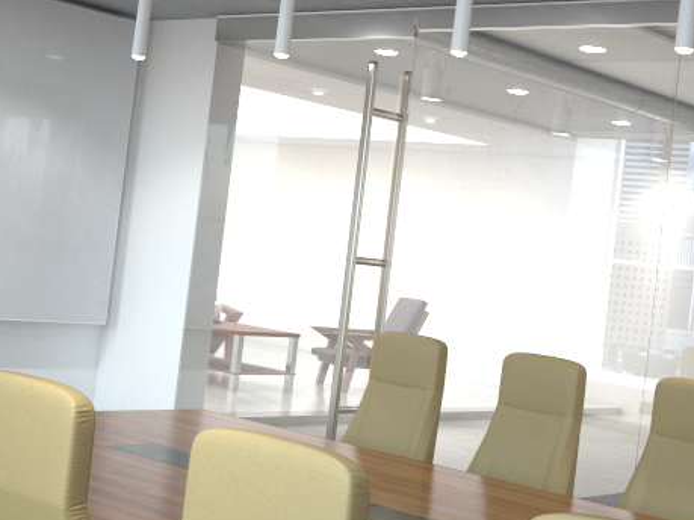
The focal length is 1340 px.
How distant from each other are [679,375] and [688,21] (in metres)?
3.43

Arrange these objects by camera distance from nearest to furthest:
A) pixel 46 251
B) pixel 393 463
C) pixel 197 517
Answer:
pixel 197 517, pixel 393 463, pixel 46 251

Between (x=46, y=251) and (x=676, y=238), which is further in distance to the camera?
(x=46, y=251)

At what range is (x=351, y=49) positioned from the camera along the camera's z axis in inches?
375

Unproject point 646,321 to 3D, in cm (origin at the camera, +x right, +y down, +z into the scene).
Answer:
(176, 36, 788)

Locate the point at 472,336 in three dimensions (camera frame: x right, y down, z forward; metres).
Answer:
(0.81, 0.49, 8.68)

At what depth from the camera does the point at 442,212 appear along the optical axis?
29.2 ft

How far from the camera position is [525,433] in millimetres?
6249

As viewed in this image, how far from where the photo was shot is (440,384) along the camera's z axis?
6685 mm

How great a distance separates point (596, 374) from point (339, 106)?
2807 millimetres

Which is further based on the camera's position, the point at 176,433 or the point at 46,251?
the point at 46,251

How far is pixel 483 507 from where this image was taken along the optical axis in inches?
197

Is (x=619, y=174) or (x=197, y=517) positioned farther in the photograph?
(x=619, y=174)

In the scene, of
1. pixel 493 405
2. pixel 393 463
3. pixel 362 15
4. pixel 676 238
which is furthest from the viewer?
pixel 362 15

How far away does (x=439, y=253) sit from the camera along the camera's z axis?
890 cm

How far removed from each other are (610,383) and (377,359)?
5.95 feet

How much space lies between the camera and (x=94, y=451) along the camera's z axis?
527 centimetres

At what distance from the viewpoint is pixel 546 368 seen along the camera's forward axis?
6.23 meters

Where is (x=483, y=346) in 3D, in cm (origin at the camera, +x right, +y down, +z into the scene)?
(87, 56, 863)

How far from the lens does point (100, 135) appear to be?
1070 centimetres

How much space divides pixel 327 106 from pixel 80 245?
2.42 meters

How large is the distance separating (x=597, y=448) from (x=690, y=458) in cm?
233

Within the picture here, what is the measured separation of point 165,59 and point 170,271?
5.70 ft
